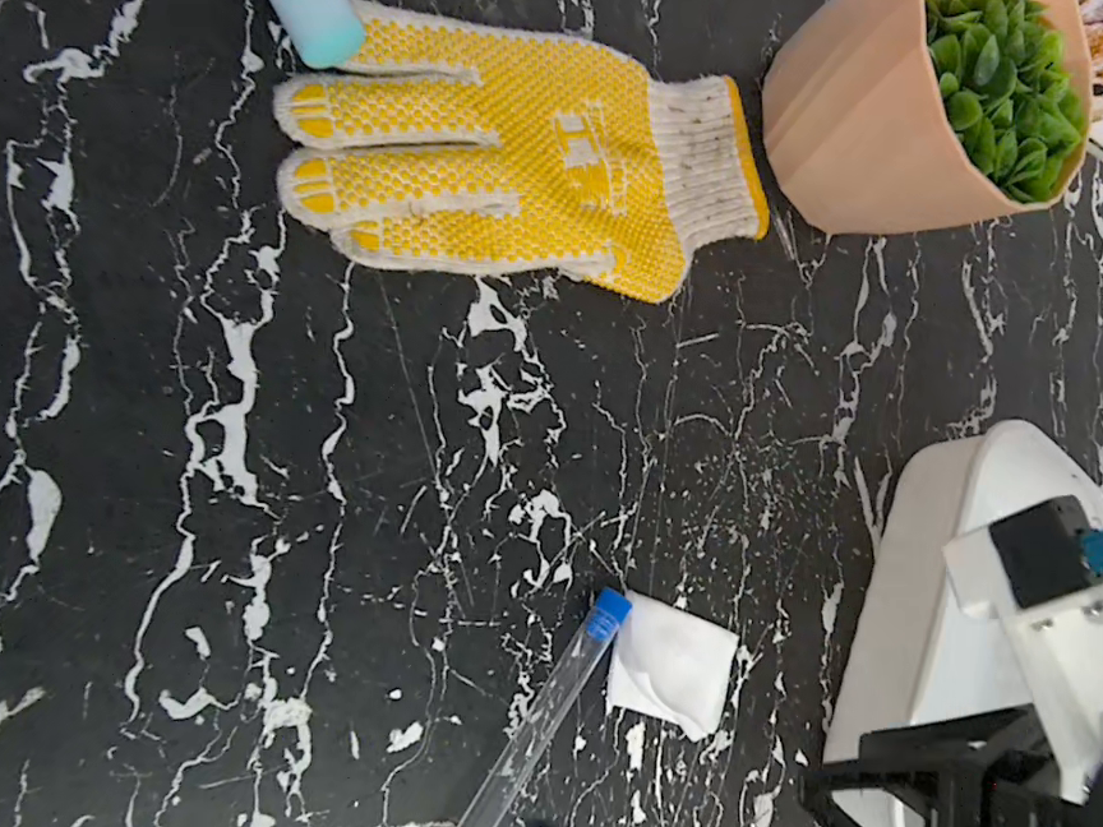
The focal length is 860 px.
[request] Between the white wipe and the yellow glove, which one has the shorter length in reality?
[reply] The white wipe.
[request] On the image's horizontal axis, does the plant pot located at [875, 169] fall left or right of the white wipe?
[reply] Right.
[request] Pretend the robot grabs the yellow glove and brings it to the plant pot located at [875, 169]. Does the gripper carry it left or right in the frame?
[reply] Right.
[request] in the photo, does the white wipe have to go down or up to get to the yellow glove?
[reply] Up.
